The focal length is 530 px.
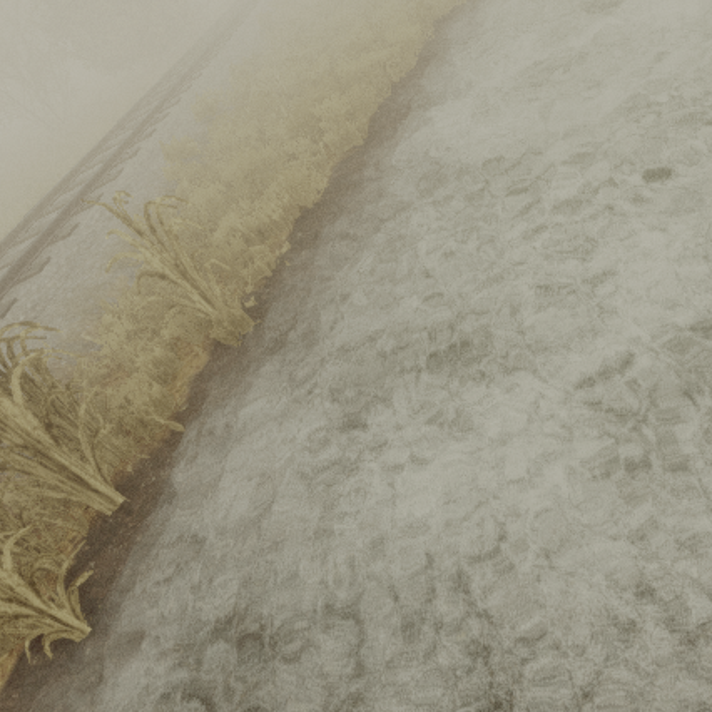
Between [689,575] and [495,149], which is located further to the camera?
[495,149]

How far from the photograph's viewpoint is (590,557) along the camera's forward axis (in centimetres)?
289

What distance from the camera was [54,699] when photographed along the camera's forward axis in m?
3.85

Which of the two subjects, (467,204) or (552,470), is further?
(467,204)

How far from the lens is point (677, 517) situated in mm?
2806

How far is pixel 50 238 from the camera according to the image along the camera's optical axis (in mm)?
8892

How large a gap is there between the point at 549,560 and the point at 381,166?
17.3 ft

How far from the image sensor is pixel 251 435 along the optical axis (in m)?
4.64

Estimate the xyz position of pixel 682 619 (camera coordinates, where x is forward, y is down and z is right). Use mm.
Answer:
(2554, 1169, 1482)

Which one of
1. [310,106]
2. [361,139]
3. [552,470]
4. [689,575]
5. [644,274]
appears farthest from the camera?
[310,106]

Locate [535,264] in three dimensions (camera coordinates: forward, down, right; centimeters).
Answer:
(439, -78, 151)

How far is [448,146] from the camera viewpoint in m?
6.37

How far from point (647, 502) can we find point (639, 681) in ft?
2.69

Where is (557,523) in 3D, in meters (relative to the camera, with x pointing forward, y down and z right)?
(3.06, 0.90, 1.11)

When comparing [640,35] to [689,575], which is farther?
[640,35]

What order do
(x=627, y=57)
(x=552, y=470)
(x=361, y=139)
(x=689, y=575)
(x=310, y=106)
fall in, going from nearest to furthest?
(x=689, y=575)
(x=552, y=470)
(x=627, y=57)
(x=361, y=139)
(x=310, y=106)

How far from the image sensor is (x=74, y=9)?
21.1 metres

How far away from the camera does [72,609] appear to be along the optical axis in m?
3.89

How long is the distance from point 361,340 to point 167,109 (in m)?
11.2

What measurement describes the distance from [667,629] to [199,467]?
345 centimetres

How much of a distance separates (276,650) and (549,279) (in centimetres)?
318

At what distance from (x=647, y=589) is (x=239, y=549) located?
254cm

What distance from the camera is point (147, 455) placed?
5013 mm
